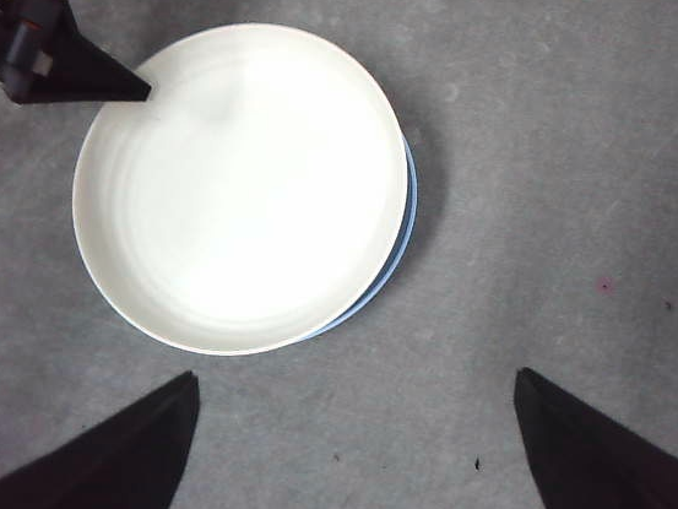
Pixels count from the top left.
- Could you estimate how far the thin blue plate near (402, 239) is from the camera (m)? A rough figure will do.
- ~0.34 meters.
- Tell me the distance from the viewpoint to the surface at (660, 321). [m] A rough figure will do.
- ~0.33 meters.
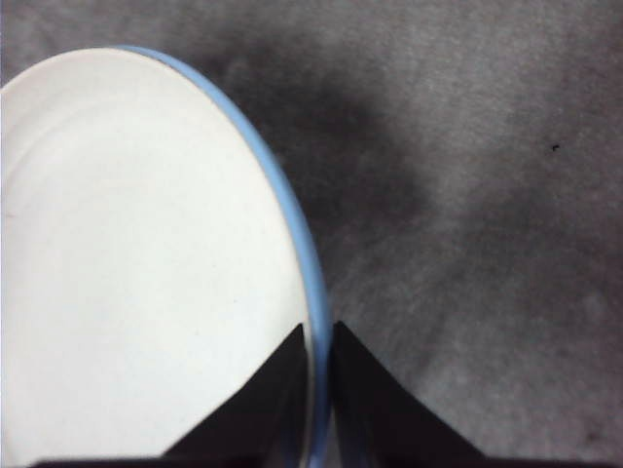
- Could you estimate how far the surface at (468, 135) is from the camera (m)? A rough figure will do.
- ~0.15 meters.
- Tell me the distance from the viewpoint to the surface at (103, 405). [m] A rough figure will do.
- ~0.16 meters.
